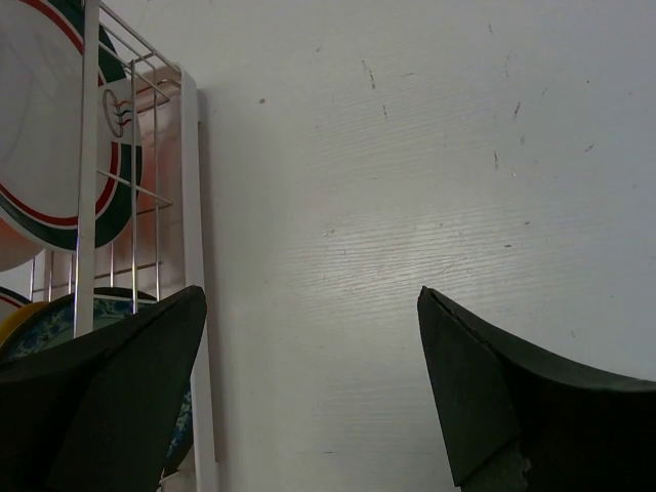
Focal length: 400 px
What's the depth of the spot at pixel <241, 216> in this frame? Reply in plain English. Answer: From the viewpoint of this photo, the spot at pixel <241, 216> is 38.2 cm away.
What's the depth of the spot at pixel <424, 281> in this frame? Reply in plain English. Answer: From the viewpoint of this photo, the spot at pixel <424, 281> is 31.3 cm away.
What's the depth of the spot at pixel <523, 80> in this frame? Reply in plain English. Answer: From the viewpoint of this photo, the spot at pixel <523, 80> is 31.7 cm away.
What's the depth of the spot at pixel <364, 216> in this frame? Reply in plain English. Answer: From the viewpoint of this photo, the spot at pixel <364, 216> is 34.0 cm away.
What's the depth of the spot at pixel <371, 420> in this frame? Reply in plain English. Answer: From the viewpoint of this photo, the spot at pixel <371, 420> is 30.7 cm away.
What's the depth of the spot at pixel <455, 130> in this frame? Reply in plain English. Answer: From the viewpoint of this photo, the spot at pixel <455, 130> is 32.8 cm away.
